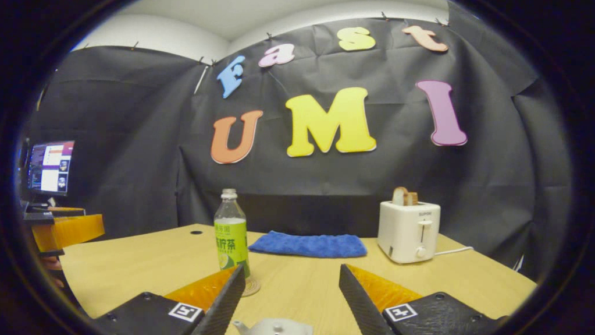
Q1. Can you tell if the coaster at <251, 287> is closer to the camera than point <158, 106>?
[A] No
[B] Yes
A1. B

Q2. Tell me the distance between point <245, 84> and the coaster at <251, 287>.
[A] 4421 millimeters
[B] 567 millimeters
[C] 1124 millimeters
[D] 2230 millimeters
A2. C

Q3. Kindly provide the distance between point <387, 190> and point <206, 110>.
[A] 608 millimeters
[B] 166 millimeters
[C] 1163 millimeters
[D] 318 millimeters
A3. C

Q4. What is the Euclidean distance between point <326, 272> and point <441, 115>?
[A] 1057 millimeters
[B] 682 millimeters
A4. B

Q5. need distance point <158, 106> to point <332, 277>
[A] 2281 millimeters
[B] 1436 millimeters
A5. B

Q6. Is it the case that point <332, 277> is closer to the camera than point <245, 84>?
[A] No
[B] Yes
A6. B

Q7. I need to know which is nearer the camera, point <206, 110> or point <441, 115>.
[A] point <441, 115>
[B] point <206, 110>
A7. A

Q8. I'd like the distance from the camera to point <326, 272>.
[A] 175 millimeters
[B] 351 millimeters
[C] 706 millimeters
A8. B

